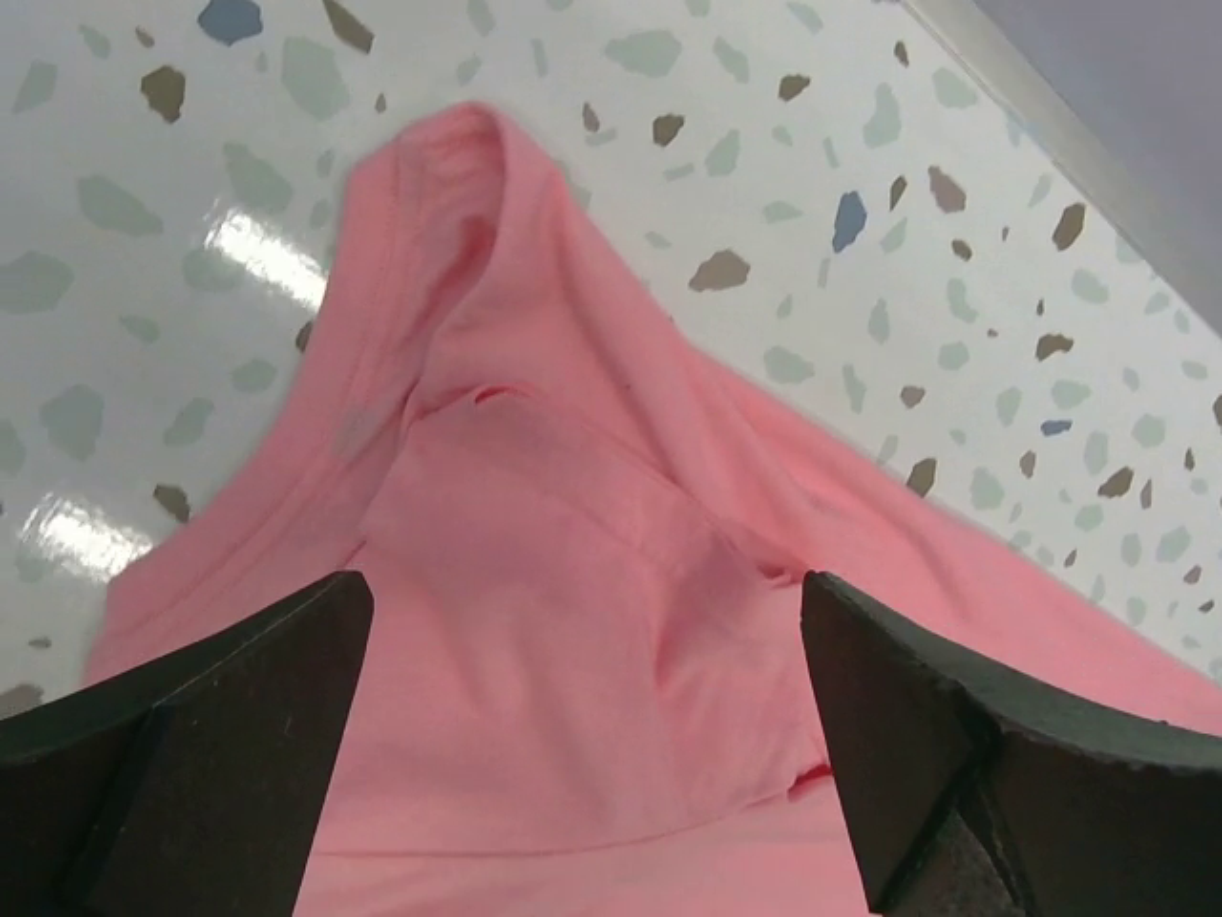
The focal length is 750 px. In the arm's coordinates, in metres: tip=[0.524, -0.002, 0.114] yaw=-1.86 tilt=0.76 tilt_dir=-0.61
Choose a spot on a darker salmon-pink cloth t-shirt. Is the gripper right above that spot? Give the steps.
Darker salmon-pink cloth t-shirt: pixel (583, 520)
Where the gripper would land: (506, 502)
Error right in the picture ≈ 0.025 m
Error up in the picture ≈ -0.008 m
Picture right, in the arm's axes = (cos(yaw), sin(yaw)) = (cos(-1.86), sin(-1.86)) = (-0.285, -0.958)
Picture up, in the arm's axes = (-sin(yaw), cos(yaw)) = (0.958, -0.285)
Move = error right · picture right + error up · picture up = 0.025 · (-0.285, -0.958) + (-0.008) · (0.958, -0.285) = (-0.015, -0.022) m
Target = tip + move = (0.524, -0.002) + (-0.015, -0.022) = (0.509, -0.024) m
Length of the move = √((-0.015)² + (-0.022)²) = 0.027 m
Lined up (within 0.02 m)? 0.027 ≥ 0.02, so no
